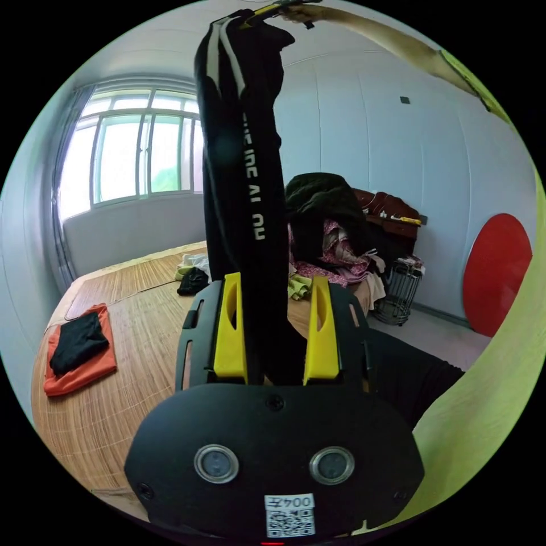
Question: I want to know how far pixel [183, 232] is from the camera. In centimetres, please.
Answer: 215.5 centimetres, roughly.

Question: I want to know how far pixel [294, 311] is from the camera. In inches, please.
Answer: The camera is 20.6 inches from pixel [294, 311].

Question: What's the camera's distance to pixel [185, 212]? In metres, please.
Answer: The depth is 2.105 metres.

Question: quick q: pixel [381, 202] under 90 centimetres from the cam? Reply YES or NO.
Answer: NO.

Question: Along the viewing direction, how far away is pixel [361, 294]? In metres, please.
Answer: Looks like 0.699 metres.

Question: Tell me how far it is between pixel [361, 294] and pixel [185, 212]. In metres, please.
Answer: It's about 2.502 metres.

